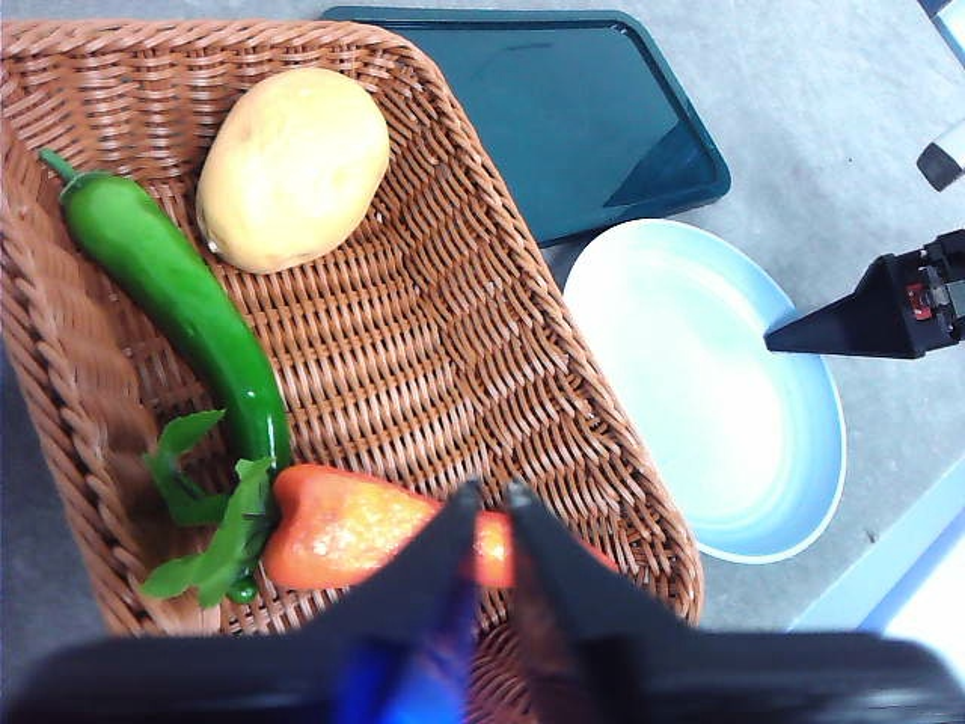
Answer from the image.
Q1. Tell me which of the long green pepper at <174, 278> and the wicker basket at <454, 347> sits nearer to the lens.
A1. long green pepper

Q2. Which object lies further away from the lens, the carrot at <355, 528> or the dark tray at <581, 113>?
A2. dark tray

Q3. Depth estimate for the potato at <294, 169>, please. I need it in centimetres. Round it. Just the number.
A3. 25

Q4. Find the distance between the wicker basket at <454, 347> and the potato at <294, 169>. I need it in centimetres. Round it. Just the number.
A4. 11

